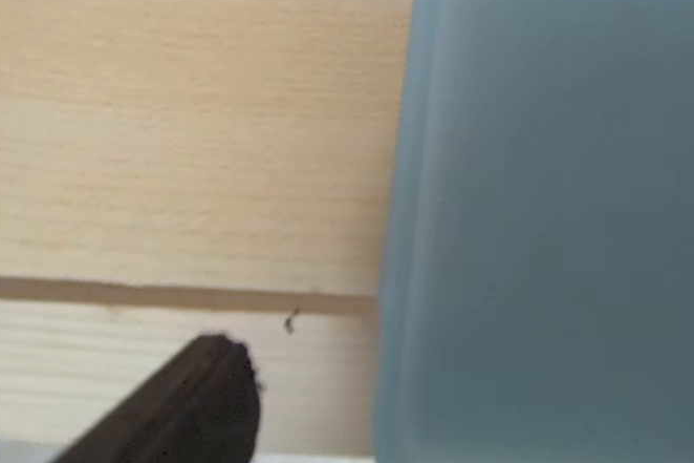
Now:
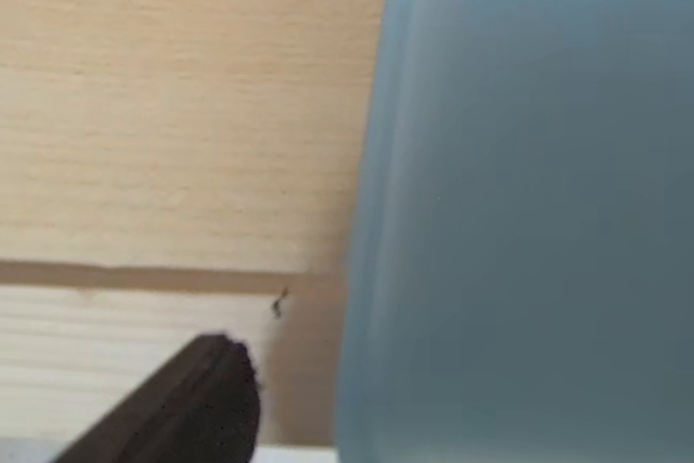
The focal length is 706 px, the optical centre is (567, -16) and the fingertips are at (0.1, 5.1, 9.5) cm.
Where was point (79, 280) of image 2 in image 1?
[107, 298]
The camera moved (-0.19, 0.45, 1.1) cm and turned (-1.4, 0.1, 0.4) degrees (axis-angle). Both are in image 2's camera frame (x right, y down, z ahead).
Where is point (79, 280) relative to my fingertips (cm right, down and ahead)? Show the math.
In image 1: (107, 298)
Lens distortion: small
With the camera's turn undone = (107, 298) rotated by (1.4, -0.1, -0.4) degrees = (112, 281)
Disparity in x = 112 - 79 = 33 px
Pixels from centre = 112 - 567 = -455 px
Depth = (focal length · move right - pixels from centre · move ahead) / disparity = (706 · (-0.19) - (-455) · 1.1) / 33 = (-134.14 - (-500.5)) / 33 = 366.36 / 33 = 11.1 cm
Right of the camera ≈ -7.7 cm
Down from the camera ≈ 4.4 cm
From the fingertips = (right, down, depth) - fingertips = (-7.7, 4.4, 11.1) - (0.1, 5.1, 9.5) = (-7.8, -0.7, 1.6) cm
If I closed now, would that point be between the fingertips? no
